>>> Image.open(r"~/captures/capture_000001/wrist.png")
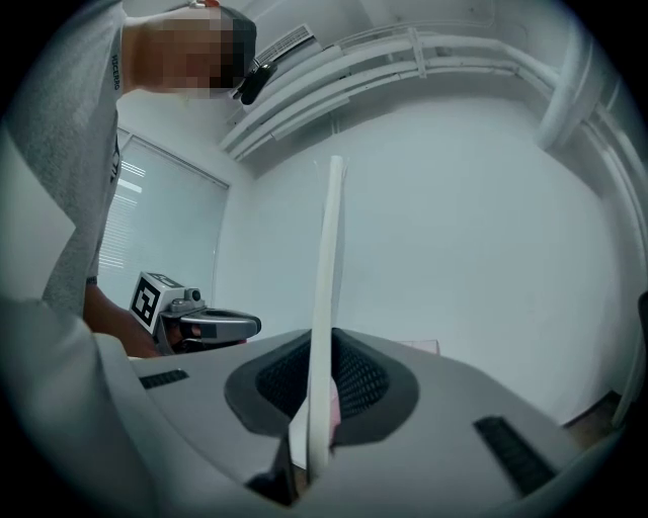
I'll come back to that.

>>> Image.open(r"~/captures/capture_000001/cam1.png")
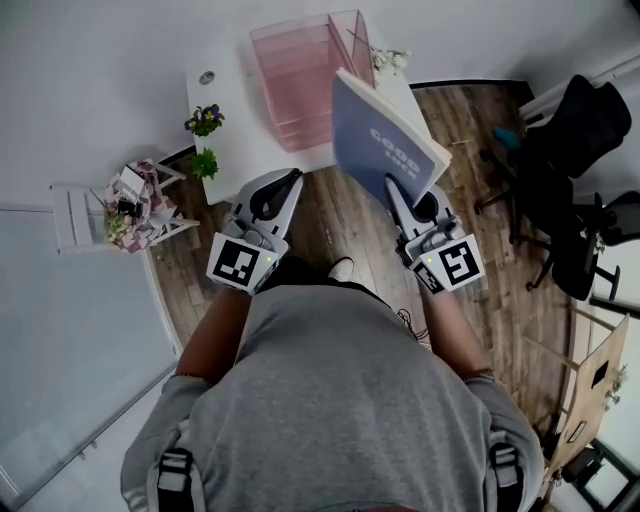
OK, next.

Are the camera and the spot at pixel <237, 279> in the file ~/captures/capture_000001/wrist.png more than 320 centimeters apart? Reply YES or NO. NO.
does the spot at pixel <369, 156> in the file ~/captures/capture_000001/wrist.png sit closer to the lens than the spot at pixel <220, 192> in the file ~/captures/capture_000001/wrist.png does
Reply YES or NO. YES.
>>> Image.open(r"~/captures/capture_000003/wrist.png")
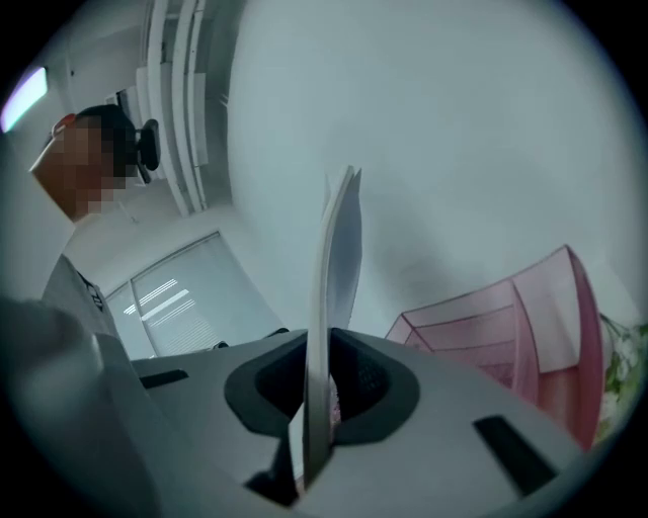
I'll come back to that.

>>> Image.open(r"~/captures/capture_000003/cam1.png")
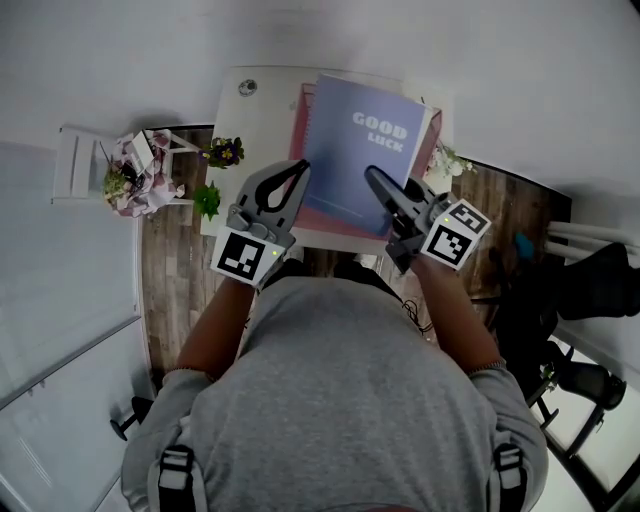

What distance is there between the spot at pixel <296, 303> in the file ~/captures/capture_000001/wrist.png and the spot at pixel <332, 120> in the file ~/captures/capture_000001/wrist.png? 160.1 centimeters.
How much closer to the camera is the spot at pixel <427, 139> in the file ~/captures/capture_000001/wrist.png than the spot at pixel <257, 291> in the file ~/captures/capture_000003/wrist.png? 61.7 centimeters.
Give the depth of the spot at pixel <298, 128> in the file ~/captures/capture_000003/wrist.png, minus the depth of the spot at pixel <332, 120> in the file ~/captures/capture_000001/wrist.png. -71.8 centimeters.
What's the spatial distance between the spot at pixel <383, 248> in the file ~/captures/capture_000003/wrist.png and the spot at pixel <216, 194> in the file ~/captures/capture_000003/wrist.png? 187.8 centimeters.
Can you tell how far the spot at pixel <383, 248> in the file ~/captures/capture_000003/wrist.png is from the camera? 46.1 centimeters.
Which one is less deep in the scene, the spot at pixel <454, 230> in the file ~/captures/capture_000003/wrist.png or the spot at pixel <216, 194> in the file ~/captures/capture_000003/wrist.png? The spot at pixel <454, 230> in the file ~/captures/capture_000003/wrist.png.
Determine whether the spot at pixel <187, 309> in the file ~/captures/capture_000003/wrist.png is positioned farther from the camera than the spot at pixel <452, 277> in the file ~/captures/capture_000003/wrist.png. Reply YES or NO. YES.
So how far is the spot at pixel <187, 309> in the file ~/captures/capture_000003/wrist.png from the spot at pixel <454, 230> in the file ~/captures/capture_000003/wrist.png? 175.3 centimeters.
